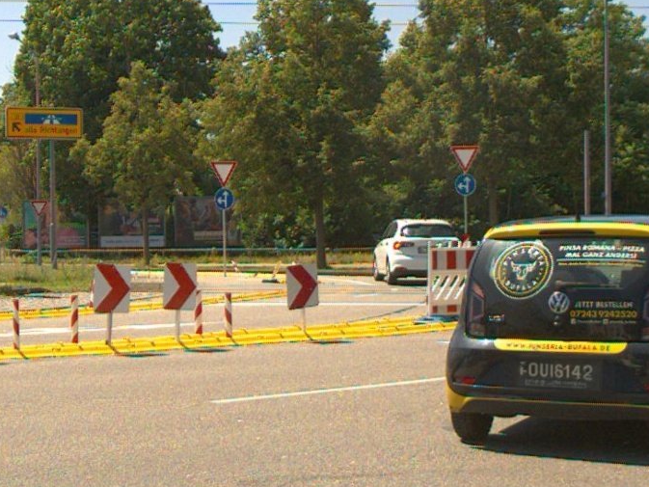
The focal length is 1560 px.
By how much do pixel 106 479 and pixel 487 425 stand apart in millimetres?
2515

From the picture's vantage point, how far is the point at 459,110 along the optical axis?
189 feet

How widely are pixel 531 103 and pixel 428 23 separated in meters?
5.18

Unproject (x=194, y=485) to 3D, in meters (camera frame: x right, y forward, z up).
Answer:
(-0.74, 8.90, -1.32)

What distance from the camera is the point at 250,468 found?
31.0 feet

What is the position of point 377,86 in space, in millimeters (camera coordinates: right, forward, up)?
(2153, 64537, 6126)

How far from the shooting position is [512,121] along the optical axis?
5787 cm

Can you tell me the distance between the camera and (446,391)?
9664 millimetres

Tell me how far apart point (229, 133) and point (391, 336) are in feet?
155

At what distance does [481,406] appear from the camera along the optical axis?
9905 millimetres

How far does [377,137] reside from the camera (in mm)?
61902

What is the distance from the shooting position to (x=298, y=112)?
6276 centimetres

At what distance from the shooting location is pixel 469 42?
57.8m

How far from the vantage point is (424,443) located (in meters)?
10.6

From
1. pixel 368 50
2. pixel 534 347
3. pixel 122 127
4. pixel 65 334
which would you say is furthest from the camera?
pixel 122 127

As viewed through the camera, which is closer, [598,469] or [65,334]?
[598,469]

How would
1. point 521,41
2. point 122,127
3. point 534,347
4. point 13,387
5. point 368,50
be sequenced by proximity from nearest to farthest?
point 534,347 → point 13,387 → point 521,41 → point 368,50 → point 122,127

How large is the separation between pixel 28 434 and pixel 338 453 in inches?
86.1

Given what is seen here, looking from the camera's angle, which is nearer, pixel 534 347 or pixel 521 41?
pixel 534 347

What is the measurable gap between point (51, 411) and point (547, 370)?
13.6ft

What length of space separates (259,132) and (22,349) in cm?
4748

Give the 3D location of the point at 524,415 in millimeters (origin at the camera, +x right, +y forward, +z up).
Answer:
(1189, 9635, -986)

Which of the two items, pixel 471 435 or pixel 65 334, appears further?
pixel 65 334
